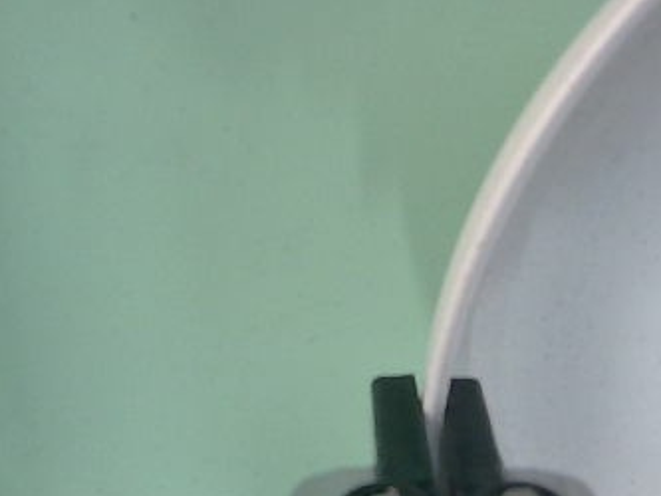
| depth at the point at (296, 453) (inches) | 8 |
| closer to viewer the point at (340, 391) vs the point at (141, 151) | point at (141, 151) |
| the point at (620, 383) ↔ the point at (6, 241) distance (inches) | 5 |
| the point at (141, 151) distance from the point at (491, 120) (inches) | 3 |
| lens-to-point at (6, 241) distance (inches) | 7 |
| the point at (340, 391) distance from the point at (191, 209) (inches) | 2 |
